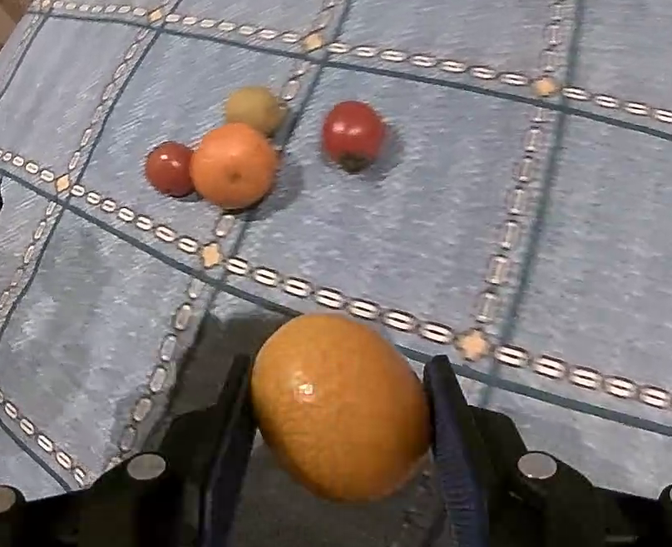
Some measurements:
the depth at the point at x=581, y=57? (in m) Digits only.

0.221

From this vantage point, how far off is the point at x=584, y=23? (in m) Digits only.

0.225

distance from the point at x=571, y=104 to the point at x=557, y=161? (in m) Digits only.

0.033

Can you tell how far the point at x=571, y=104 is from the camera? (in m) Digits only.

0.216

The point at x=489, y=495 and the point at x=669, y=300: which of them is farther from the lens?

point at x=669, y=300

